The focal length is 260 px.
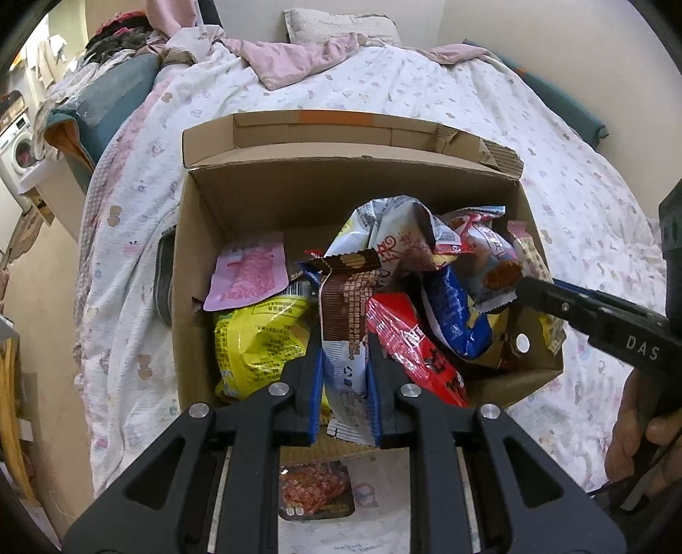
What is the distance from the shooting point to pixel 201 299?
0.16 meters

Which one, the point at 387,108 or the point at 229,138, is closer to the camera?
the point at 229,138

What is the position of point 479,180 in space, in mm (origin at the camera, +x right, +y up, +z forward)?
(118, 81, 195)

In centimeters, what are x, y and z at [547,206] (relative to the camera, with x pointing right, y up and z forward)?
(37.2, 12.2, 35.8)

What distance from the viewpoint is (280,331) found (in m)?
0.15

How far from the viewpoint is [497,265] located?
0.622 ft

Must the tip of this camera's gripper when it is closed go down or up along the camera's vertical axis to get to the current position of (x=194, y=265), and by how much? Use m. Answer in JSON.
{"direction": "up", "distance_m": 0.040}

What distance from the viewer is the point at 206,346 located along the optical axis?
158mm

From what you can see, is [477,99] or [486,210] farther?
[477,99]

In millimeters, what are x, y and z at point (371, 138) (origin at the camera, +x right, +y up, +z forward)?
(39, 183, 321)

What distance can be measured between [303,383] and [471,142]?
0.32 metres

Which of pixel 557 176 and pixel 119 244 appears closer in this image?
pixel 119 244

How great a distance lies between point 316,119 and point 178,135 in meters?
0.23

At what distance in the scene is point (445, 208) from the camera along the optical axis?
23.6 cm

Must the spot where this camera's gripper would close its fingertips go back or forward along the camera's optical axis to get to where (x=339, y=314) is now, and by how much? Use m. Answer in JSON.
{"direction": "back", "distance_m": 0.029}

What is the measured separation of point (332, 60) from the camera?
1.884 ft

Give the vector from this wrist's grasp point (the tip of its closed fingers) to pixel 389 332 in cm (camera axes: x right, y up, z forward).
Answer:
(2.7, 0.1, 1.8)

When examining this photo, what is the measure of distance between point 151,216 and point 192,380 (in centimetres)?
25.2

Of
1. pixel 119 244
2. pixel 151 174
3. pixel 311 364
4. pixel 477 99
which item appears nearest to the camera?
pixel 311 364

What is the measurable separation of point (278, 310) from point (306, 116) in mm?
265

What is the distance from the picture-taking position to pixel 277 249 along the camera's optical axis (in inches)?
8.25

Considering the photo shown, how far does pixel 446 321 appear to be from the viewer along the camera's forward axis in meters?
0.18

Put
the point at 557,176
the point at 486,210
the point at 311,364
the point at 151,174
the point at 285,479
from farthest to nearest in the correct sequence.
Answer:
the point at 557,176, the point at 151,174, the point at 486,210, the point at 285,479, the point at 311,364

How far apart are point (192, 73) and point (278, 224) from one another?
43.4cm

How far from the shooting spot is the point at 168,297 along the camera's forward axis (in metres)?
0.21

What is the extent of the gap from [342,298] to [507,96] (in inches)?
39.95

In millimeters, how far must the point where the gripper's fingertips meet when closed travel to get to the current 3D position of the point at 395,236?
64
